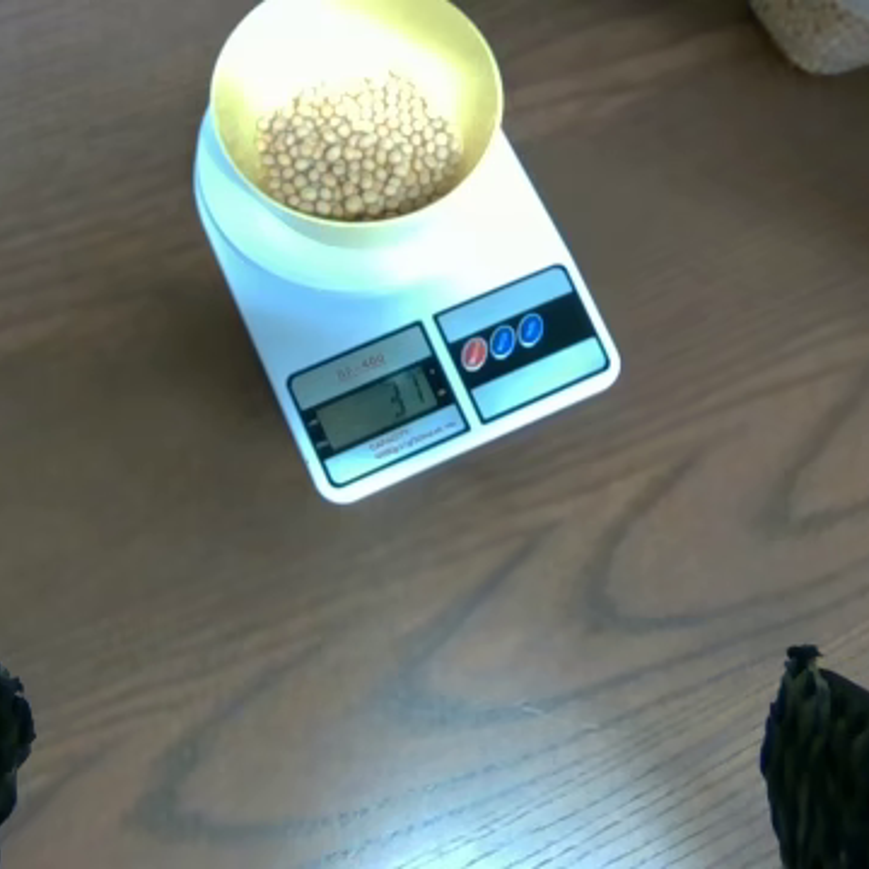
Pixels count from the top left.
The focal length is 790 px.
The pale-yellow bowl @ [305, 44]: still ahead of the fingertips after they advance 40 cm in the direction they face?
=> No.
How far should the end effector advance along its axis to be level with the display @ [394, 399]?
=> Roughly 25.3 cm.
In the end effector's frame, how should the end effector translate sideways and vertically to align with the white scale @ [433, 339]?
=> Right: 1.3 cm; down: 4.6 cm.
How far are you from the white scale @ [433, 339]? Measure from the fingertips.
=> Roughly 27.5 cm.
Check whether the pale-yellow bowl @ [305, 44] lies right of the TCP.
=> No.
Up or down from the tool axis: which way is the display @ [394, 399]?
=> Down.
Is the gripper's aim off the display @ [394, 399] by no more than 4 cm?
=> No.
